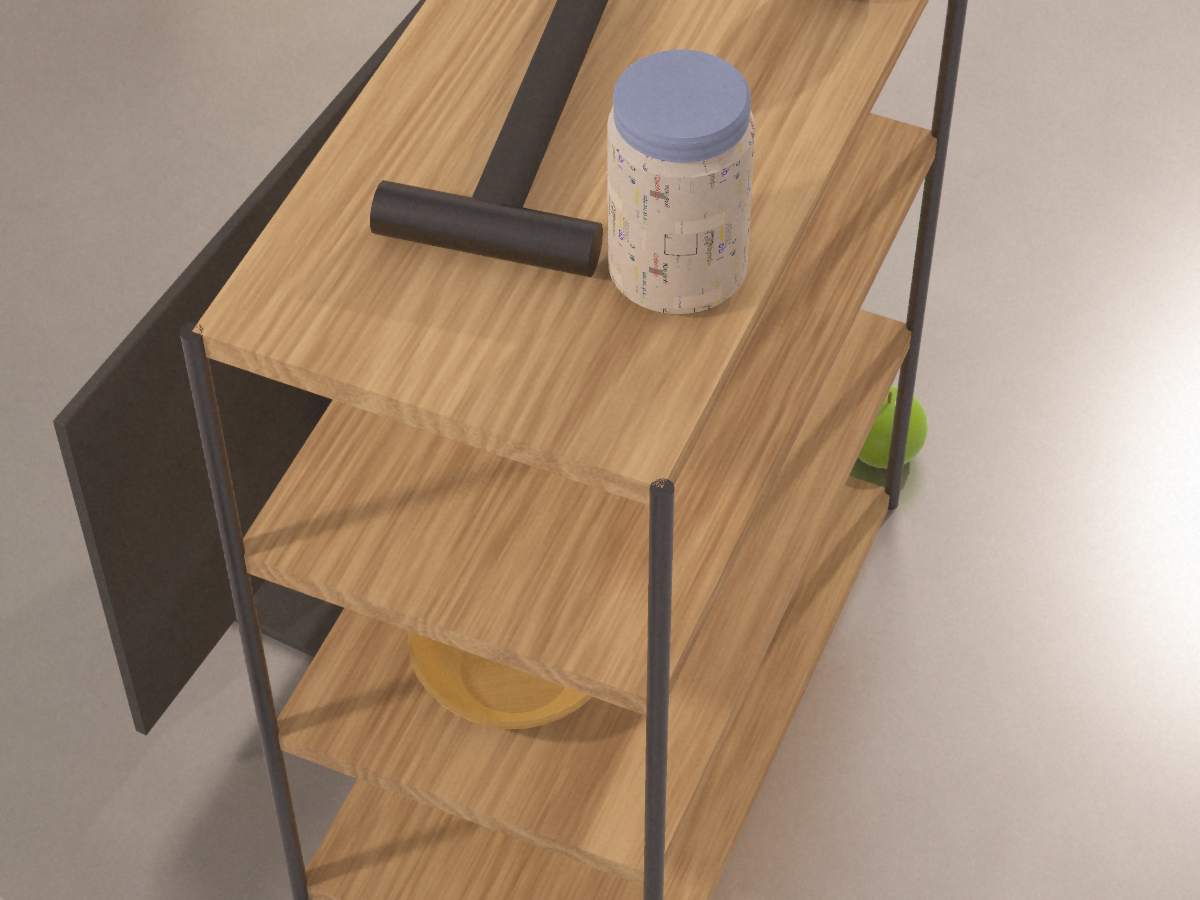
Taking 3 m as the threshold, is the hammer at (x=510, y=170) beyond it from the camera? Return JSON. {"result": false}
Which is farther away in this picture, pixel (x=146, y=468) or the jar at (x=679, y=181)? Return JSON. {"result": "pixel (x=146, y=468)"}
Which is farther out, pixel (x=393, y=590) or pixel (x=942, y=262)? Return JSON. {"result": "pixel (x=942, y=262)"}
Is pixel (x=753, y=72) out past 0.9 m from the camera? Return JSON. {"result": true}
